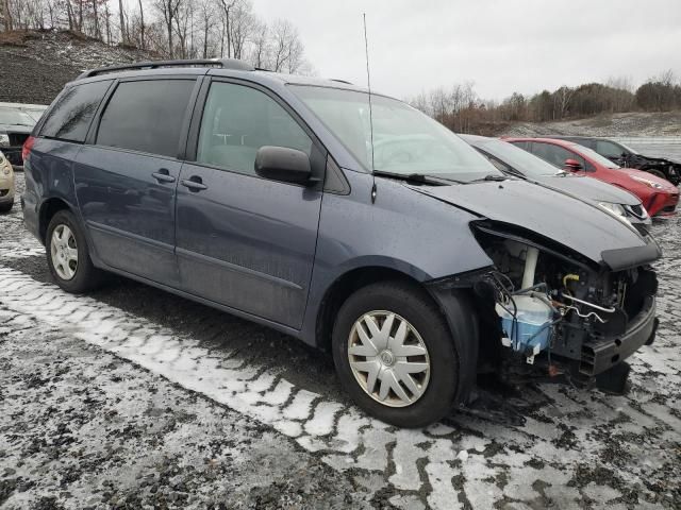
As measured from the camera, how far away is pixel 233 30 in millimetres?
57000

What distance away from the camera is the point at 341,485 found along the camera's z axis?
214 cm

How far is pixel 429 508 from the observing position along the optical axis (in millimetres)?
2029

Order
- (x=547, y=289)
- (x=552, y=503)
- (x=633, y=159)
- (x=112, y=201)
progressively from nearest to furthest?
(x=552, y=503) < (x=547, y=289) < (x=112, y=201) < (x=633, y=159)

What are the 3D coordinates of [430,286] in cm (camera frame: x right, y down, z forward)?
(41, 14, 236)

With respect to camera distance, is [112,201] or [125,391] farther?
[112,201]

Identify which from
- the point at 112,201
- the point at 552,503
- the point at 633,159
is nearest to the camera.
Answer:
the point at 552,503

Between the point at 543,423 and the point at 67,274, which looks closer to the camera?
the point at 543,423

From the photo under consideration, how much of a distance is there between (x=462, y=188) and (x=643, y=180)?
7.92 m

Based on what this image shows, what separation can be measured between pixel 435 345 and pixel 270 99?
173cm

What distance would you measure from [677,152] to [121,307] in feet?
84.1

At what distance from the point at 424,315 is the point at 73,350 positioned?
227 centimetres

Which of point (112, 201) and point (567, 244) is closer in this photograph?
point (567, 244)

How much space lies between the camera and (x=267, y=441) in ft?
7.94

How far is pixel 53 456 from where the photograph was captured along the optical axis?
2248 mm

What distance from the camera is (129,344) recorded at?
340cm

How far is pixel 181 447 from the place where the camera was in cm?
235

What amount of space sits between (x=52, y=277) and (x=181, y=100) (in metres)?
2.20

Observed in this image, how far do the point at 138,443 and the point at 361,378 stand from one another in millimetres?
1087

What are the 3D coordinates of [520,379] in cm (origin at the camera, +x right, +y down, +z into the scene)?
(87, 60, 251)

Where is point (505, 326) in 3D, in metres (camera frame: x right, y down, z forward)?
(0.75, 0.33, 2.37)

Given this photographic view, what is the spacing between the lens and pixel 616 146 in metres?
12.1

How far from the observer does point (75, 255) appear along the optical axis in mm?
4250
